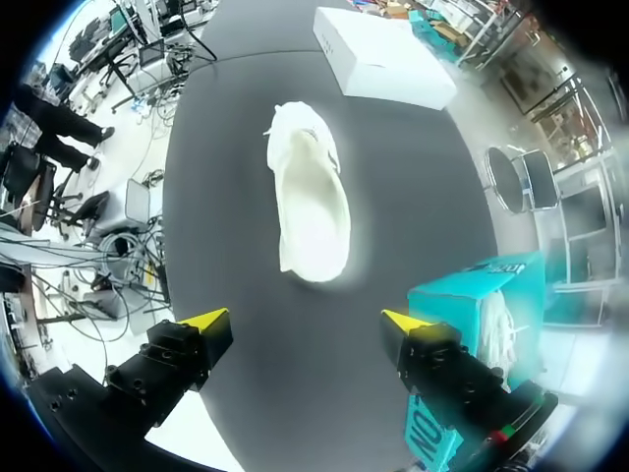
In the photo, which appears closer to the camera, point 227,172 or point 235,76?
point 227,172

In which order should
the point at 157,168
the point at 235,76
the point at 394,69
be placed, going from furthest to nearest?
the point at 157,168 > the point at 235,76 > the point at 394,69

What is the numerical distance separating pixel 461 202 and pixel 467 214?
0.03m

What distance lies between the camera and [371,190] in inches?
13.33

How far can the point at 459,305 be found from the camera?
0.633 feet

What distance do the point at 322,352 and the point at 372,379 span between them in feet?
0.37

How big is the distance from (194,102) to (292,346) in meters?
0.53

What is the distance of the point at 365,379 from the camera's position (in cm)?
29.1

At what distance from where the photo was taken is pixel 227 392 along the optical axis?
26.7cm

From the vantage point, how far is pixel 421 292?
279 mm

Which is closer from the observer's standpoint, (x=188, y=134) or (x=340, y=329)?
(x=340, y=329)

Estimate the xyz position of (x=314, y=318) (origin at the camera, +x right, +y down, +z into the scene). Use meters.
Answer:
(0.009, 0.121, 0.300)

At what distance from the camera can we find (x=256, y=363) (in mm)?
281

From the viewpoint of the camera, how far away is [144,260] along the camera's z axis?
842 mm

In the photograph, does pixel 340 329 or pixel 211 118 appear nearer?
pixel 340 329

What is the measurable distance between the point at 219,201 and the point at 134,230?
37.05 inches

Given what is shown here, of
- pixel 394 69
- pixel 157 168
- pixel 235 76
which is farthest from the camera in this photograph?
pixel 157 168

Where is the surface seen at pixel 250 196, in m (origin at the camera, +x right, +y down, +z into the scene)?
(-0.092, -0.068, 0.318)

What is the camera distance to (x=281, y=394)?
10.85 inches

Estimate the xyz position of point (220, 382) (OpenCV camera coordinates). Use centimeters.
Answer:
(-14.9, 24.4, 26.9)

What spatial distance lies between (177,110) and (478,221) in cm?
73.1

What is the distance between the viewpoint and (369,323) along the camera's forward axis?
1.005 feet

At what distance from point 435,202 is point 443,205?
22 mm
